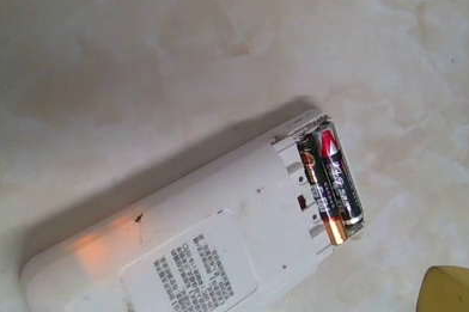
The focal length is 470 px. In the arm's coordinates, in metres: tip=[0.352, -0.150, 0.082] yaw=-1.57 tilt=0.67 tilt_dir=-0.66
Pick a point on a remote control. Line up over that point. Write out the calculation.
Remote control: pixel (189, 285)
Where the gripper would land: (107, 237)
Gap right in the picture ≈ 0.027 m
Gap up in the picture ≈ -0.017 m
Picture right, in the arm's axes = (cos(yaw), sin(yaw)) = (cos(-1.57), sin(-1.57)) = (0.001, -1.000)
Picture up, in the arm's axes = (-sin(yaw), cos(yaw)) = (1.000, 0.001)
Move = gap right · picture right + gap up · picture up = 0.027 · (0.001, -1.000) + (-0.017) · (1.000, 0.001) = (-0.017, -0.027) m
Target = tip + move = (0.352, -0.150) + (-0.017, -0.027) = (0.335, -0.177) m
Length of the move = √((-0.017)² + (-0.027)²) = 0.032 m
Lined up before the move (within 0.02 m)? 0.032 ≥ 0.02, so no
